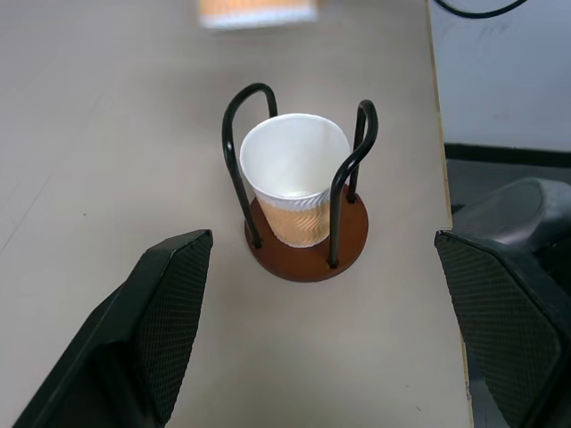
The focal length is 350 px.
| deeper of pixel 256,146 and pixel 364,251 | pixel 364,251 |
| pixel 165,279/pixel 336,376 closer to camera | pixel 165,279 |
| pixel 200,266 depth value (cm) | 9.4 |
